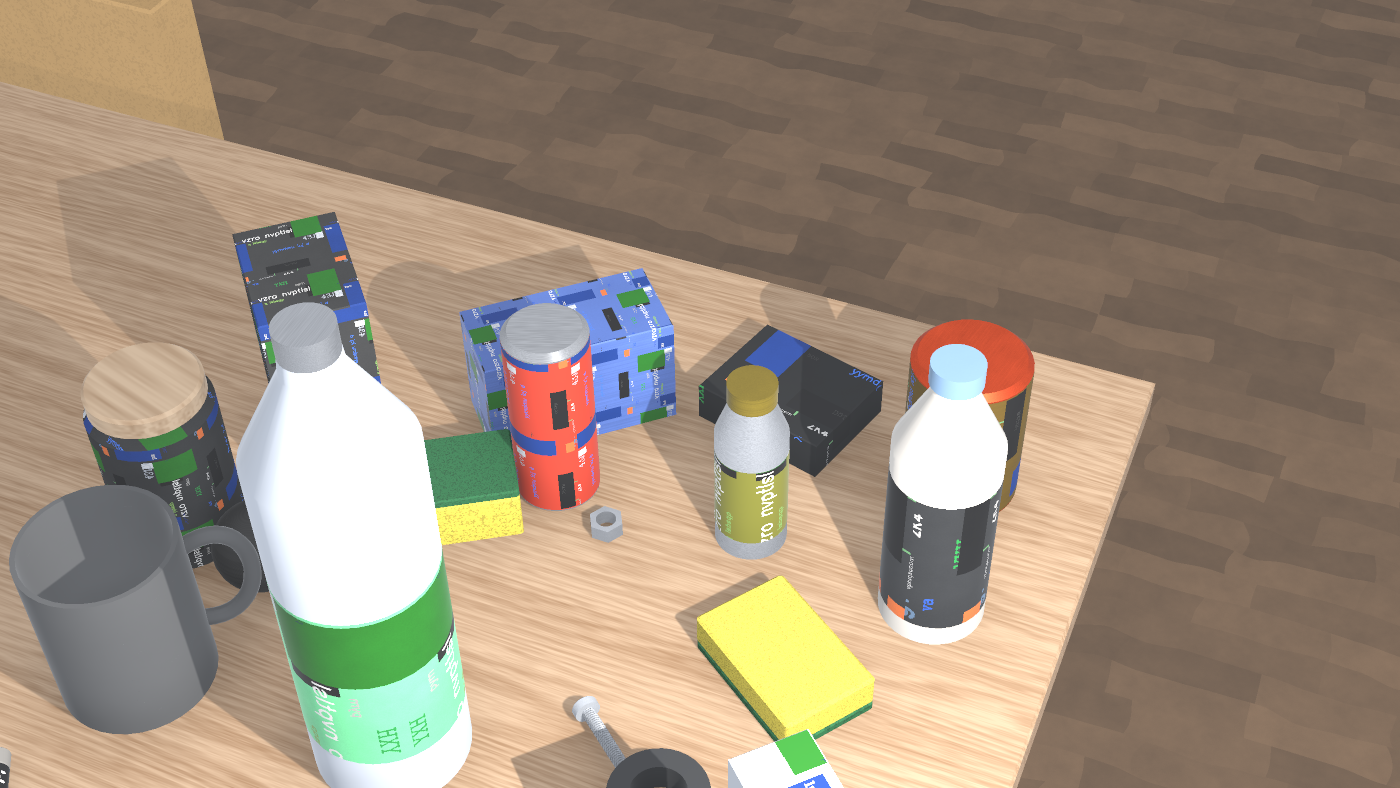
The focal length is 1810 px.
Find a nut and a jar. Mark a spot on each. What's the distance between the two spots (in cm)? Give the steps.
Nut: at (606, 517), depth ≈ 113.1 cm
Jar: at (162, 433), depth ≈ 103.0 cm
Difference across the image ≈ 25.4 cm
Depth difference = 113.1 - 103.0 = 10.1 cm
Distance = sqrt(difference across the image^2 + depth difference^2) = sqrt(25.4^2 + 10.1^2) = 27.3 cm
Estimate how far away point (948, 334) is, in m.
1.093
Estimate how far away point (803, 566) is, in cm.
110.5
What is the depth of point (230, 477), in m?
1.092
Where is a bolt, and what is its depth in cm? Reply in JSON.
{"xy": [596, 725], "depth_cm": 100.8}
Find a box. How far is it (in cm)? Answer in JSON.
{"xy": [806, 395], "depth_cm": 117.3}
